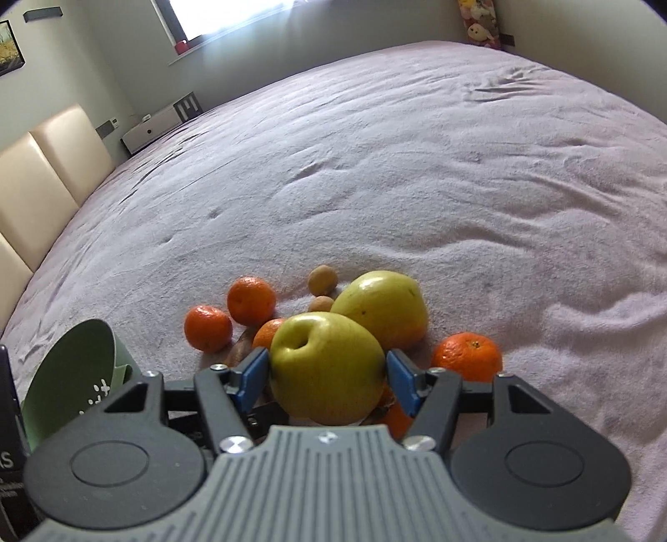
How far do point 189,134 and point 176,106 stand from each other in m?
0.81

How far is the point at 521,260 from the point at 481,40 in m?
2.26

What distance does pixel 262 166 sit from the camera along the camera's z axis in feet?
1.77

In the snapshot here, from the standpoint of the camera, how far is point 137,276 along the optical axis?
1.439 feet

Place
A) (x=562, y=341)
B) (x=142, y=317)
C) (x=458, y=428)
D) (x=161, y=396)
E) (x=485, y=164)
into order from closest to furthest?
(x=161, y=396) → (x=458, y=428) → (x=562, y=341) → (x=485, y=164) → (x=142, y=317)

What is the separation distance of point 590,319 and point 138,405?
27.1cm

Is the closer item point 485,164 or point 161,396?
point 161,396

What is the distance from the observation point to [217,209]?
0.48m

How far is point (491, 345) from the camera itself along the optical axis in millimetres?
169

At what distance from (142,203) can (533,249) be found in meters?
0.83

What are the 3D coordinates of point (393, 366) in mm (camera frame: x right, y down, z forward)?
(26, 34, 119)

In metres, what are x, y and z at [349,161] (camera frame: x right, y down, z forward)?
(0.029, -0.175, 0.436)

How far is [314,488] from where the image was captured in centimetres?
4.5

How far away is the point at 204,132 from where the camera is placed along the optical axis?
988 mm

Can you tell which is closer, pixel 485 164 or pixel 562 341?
pixel 562 341

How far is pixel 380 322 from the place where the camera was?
193 millimetres

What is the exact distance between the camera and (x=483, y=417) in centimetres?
15.0

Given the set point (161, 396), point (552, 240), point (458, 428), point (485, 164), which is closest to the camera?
point (161, 396)

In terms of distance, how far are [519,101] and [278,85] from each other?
1.05 meters

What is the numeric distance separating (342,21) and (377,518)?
230.9 centimetres

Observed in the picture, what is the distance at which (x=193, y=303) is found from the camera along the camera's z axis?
339mm

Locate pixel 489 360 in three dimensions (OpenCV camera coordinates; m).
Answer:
(0.094, 0.046, 0.162)

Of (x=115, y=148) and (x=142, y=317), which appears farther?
(x=115, y=148)
